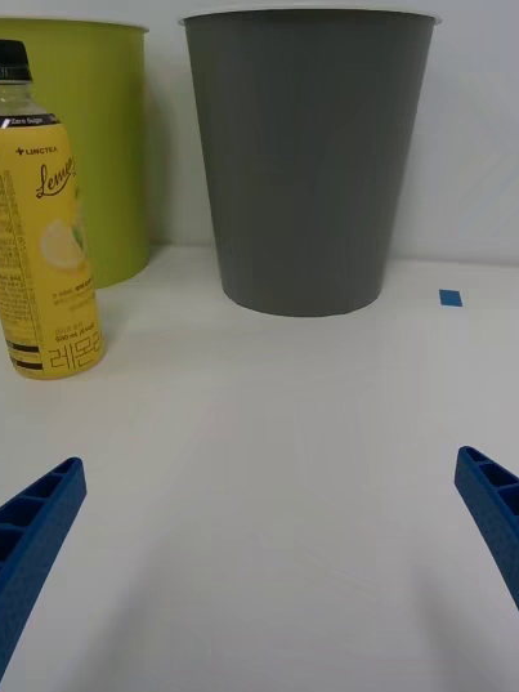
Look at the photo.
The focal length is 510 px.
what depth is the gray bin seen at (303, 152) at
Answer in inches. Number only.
14.5
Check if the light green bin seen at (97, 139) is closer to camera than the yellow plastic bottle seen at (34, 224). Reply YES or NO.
NO
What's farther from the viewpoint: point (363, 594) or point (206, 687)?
point (363, 594)
